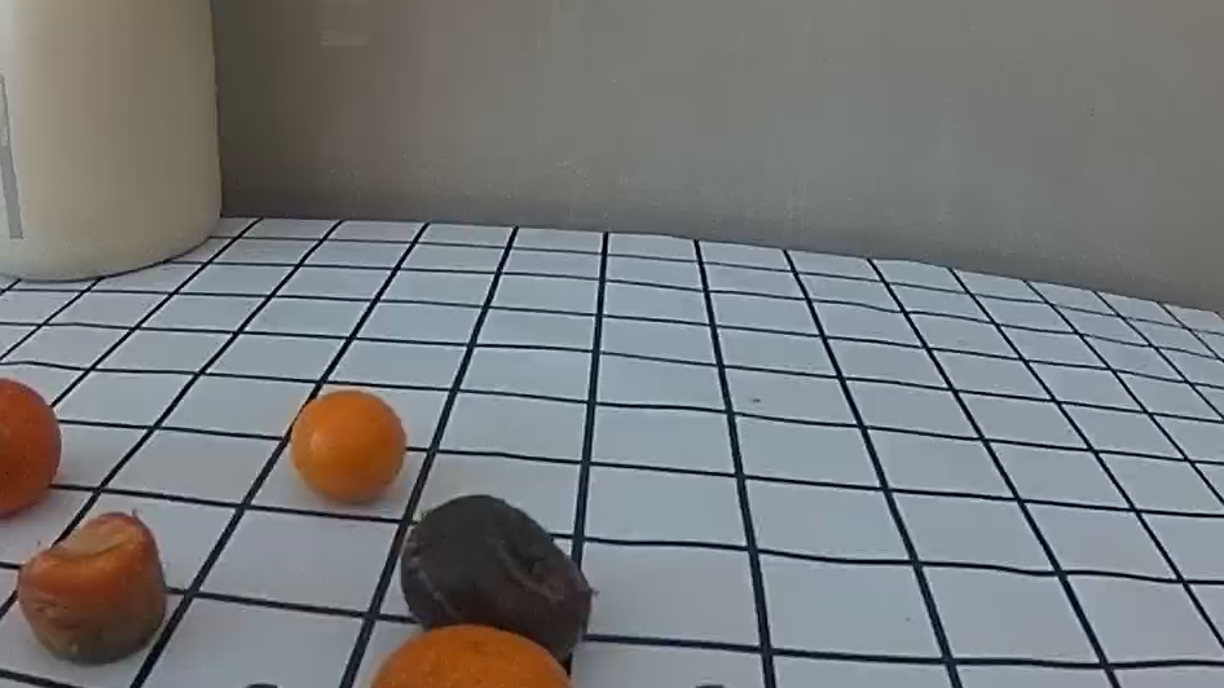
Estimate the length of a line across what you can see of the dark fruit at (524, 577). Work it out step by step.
Physical size: about 4.1 cm
Endpoints: (404, 548), (593, 594)
Apparent size = sqrt((593 - 404)^2 + (594 - 548)^2) = 195 px
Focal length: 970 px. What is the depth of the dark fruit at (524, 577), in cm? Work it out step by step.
Distance = focal length * physical size / apparent size = 970 * 4.1 / 195 = 20.4 cm
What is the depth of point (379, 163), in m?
0.507
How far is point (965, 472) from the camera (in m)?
0.288
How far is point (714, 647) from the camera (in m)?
0.217
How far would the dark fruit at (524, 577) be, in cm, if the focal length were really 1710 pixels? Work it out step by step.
Distance = focal length * physical size / apparent size = 1710 * 4.1 / 195 = 36.0 cm
